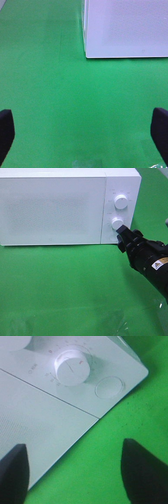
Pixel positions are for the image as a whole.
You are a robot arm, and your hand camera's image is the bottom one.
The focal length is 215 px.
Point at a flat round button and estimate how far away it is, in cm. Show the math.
Location: (108, 387)
Edges: (96, 395), (120, 379)
Apparent span = sqrt((120 - 96)**2 + (395 - 379)**2) = 29 px
True span ~ 3.4 cm
Depth = focal length * true span / apparent span = 215 * 3.4 / 29 = 25.2 cm
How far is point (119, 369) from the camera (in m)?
0.248
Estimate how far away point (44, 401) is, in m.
0.261
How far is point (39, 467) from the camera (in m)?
0.340
